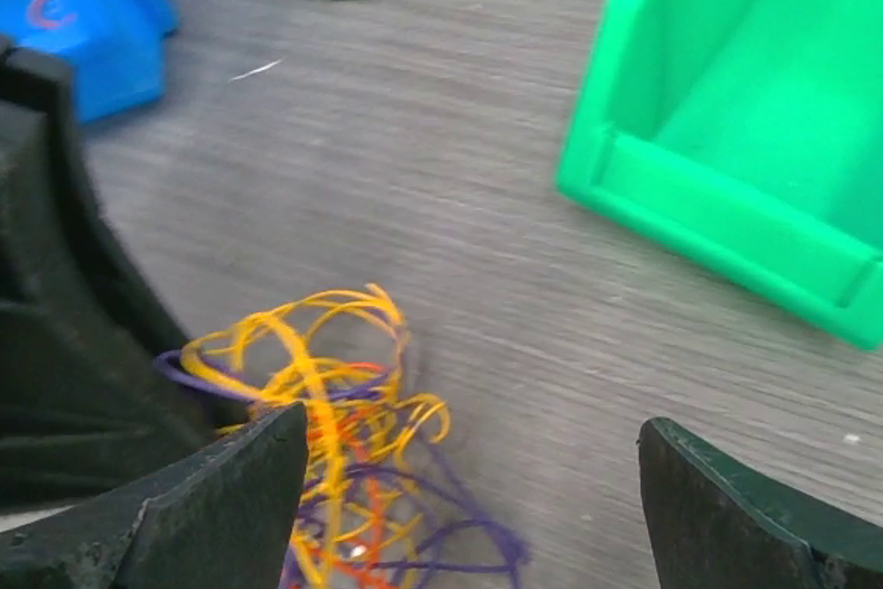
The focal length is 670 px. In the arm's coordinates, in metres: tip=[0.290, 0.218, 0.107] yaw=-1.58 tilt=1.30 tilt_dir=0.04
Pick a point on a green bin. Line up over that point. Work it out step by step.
Green bin: at (820, 112)
Where the gripper would land: (526, 506)
Offset right in the picture: about 0.123 m
Offset up in the picture: about 0.148 m
Picture right, in the arm's axes = (cos(yaw), sin(yaw)) = (cos(-1.58), sin(-1.58)) = (-0.009, -1.000)
Picture up, in the arm's axes = (-sin(yaw), cos(yaw)) = (1.000, -0.009)
Move = offset right * picture right + offset up * picture up = 0.123 * (-0.009, -1.000) + 0.148 * (1.000, -0.009) = (0.147, -0.124) m
Goal = tip + move = (0.290, 0.218) + (0.147, -0.124) = (0.437, 0.094) m
Length of the move = sqrt(0.147^2 + (-0.124)^2) = 0.192 m
Lined up already (within 0.02 m)? 0.192 >= 0.02, so no
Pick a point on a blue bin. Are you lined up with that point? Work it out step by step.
Blue bin: at (92, 19)
Where the gripper would land: (526, 506)
Offset right in the picture: about -0.167 m
Offset up in the picture: about 0.192 m
Picture right, in the arm's axes = (cos(yaw), sin(yaw)) = (cos(-1.58), sin(-1.58)) = (-0.009, -1.000)
Picture up, in the arm's axes = (-sin(yaw), cos(yaw)) = (1.000, -0.009)
Move = offset right * picture right + offset up * picture up = -0.167 * (-0.009, -1.000) + 0.192 * (1.000, -0.009) = (0.194, 0.165) m
Goal = tip + move = (0.290, 0.218) + (0.194, 0.165) = (0.484, 0.383) m
Length of the move = sqrt(0.194^2 + 0.165^2) = 0.255 m
Lined up (within 0.02 m)? 0.255 >= 0.02, so no
